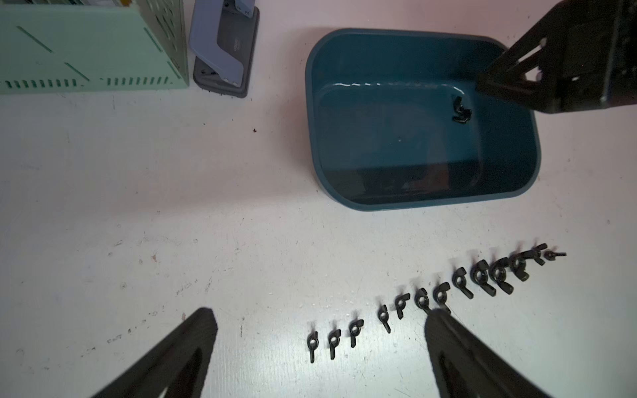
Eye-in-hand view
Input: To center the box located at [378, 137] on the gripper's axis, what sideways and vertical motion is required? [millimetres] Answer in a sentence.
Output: In the wrist camera view, aligning the jaws with the box located at [378, 137] takes a move of 73 mm to the right and 25 mm up.
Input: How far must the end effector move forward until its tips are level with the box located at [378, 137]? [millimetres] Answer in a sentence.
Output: Along where the gripper points, the separation between its tips and the box located at [378, 137] is 210 mm.
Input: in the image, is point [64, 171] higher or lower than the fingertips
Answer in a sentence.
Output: In the image, point [64, 171] appears higher than the fingertips.
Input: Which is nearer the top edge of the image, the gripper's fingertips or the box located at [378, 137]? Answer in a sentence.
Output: The box located at [378, 137] is closer to the top edge than the gripper's fingertips.
